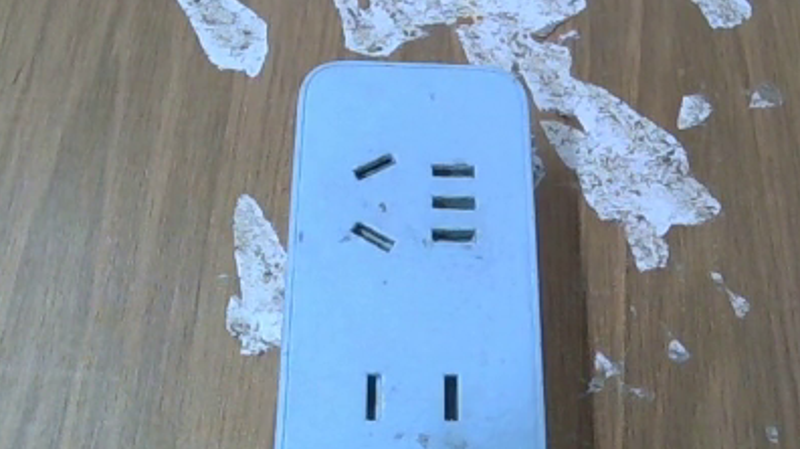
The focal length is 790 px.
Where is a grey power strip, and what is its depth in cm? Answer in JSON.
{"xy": [413, 284], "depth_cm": 13.6}
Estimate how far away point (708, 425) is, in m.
0.159
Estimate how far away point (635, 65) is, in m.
0.188
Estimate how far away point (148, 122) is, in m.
0.172
